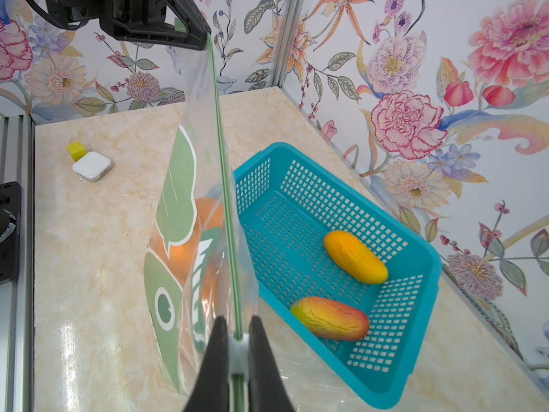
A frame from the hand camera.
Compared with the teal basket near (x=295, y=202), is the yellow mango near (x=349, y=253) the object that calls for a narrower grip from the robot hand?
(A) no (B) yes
(B)
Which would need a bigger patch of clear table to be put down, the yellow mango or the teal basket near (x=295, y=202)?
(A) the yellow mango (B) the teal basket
(B)
